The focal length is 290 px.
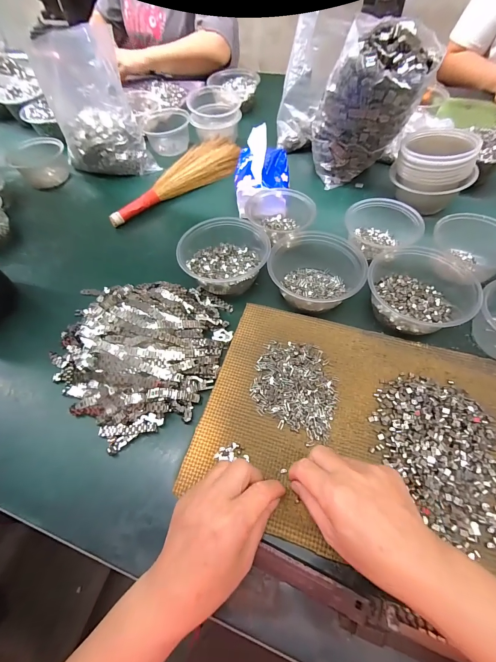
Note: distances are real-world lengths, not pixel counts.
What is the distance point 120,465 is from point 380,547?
0.27 m

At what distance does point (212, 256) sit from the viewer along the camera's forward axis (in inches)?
18.90

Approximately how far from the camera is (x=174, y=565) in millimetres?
229

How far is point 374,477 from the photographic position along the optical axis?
242 millimetres

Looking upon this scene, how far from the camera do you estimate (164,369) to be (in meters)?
0.35

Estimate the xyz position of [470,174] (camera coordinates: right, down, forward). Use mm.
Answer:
(368, -259, 480)

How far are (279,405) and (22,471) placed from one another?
11.86 inches

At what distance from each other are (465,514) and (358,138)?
23.09 inches

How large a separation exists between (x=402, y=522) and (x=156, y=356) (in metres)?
0.28

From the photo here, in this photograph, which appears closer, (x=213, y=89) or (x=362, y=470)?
(x=362, y=470)

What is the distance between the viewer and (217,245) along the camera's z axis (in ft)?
1.59

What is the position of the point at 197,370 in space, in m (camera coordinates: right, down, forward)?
(-0.064, 0.050, 0.369)

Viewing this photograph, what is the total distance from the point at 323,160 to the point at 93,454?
2.089 ft

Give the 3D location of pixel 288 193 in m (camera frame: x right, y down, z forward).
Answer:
(0.072, -0.245, 0.519)

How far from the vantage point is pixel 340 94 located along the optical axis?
0.49 metres

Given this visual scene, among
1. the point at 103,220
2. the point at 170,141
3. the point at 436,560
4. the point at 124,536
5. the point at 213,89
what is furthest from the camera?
the point at 213,89

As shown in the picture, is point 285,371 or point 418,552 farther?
point 285,371

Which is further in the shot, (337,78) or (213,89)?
(213,89)

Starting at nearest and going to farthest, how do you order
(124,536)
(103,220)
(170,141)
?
1. (124,536)
2. (103,220)
3. (170,141)

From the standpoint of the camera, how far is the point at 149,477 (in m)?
0.32

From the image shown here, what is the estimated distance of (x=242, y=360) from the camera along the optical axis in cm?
38.8

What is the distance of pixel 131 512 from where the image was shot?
304 mm

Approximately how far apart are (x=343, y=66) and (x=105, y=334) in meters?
0.55
